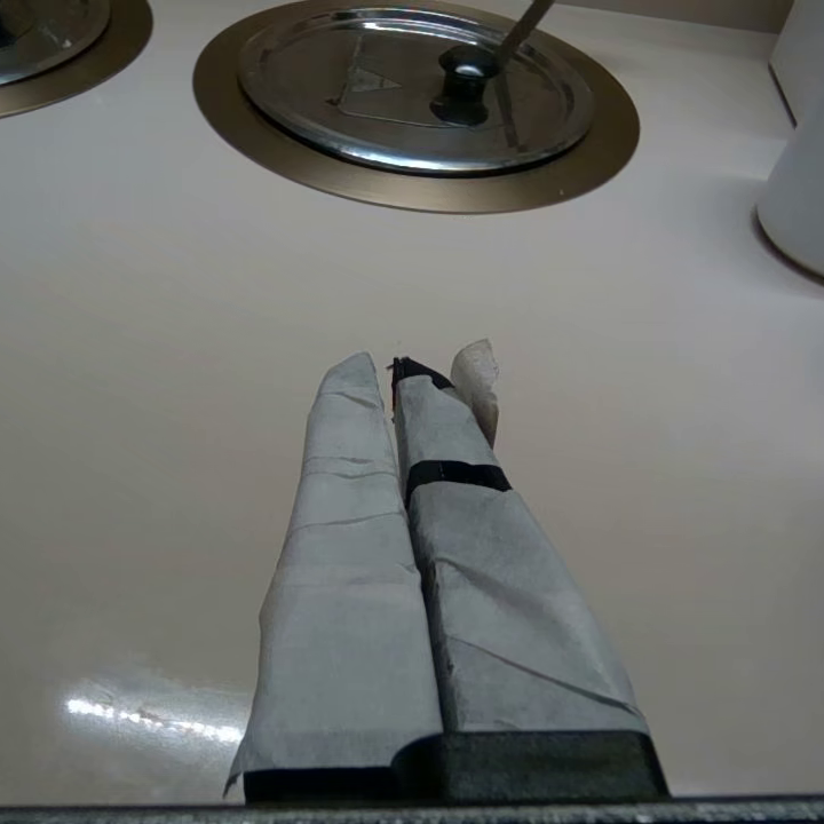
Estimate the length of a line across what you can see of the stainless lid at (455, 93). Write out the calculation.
True span ≈ 22.9 cm
Endpoints: (239, 78), (591, 103)
Span in pixels = √((591 - 239)² + (103 - 78)²) = 353 px
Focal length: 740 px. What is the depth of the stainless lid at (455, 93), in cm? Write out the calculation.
Distance from the camera = focal length · true span / span in pixels = 740 · 22.9 / 353 = 48.0 cm
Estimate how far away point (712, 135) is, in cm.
47.3
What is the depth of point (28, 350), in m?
0.309
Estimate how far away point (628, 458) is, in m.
0.300
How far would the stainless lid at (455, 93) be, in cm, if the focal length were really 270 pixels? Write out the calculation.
Distance from the camera = focal length · true span / span in pixels = 270 · 22.9 / 353 = 17.5 cm
